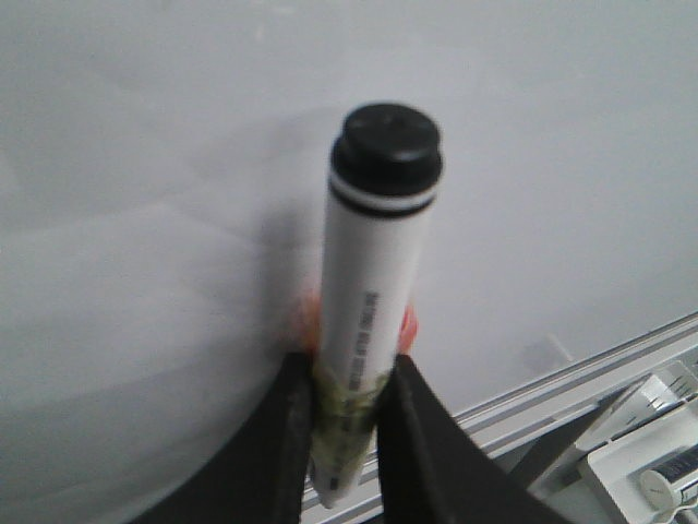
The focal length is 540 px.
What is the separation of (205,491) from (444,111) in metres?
0.067

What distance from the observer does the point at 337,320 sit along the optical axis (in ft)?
0.271

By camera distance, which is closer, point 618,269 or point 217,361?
point 217,361

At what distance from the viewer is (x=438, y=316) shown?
0.489 ft

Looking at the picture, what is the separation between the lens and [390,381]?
100 millimetres

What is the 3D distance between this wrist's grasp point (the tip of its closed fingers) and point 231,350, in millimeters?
27

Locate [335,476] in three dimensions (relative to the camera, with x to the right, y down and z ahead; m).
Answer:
(-0.003, 0.053, 0.121)

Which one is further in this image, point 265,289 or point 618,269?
point 618,269

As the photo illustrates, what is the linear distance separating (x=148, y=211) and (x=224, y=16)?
3.1 centimetres

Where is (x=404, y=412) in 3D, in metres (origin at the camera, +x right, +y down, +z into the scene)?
(0.009, 0.028, 0.089)

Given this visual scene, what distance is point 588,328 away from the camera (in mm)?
220

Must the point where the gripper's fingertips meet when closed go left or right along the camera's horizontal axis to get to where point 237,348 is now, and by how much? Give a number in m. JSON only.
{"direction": "left", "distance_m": 0.024}

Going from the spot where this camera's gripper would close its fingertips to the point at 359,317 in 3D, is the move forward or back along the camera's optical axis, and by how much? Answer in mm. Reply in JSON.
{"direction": "back", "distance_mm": 36}

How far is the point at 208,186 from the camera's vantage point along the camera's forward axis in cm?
8.1

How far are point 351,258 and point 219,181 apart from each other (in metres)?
0.025

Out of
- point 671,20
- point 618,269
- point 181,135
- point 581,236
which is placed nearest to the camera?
point 181,135

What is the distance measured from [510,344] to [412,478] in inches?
4.99

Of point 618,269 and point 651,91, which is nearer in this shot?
point 651,91

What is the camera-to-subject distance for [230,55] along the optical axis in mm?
68

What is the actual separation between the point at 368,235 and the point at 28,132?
0.138 ft

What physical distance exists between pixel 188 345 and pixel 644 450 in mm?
661

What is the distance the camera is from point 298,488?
0.260ft

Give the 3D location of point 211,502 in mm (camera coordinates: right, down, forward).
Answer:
(-16, 31, 64)

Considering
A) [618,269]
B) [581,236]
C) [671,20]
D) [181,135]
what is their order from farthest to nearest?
[618,269] > [581,236] > [671,20] > [181,135]

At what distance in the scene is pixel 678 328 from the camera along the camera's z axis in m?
0.290

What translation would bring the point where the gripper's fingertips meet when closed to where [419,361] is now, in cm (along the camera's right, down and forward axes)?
(2.2, 0.5, 5.1)

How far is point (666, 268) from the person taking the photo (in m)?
0.205
